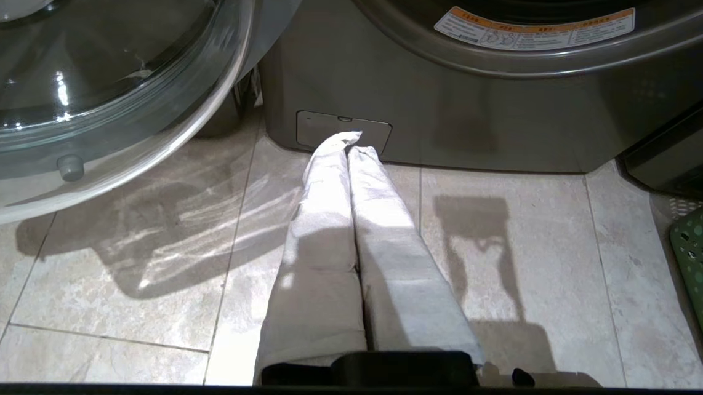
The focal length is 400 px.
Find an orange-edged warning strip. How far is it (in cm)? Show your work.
Location: (533, 29)
Endpoints: (434, 29), (633, 29)
Size in pixels = 633 - 434 = 199 px
Actual size ~ 24.5 cm
Distance from the camera = focal length * actual size / size in pixels = 400 * 24.5 / 199 = 49.2 cm
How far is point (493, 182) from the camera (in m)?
0.786
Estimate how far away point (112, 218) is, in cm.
72.4
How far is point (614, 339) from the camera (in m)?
0.662
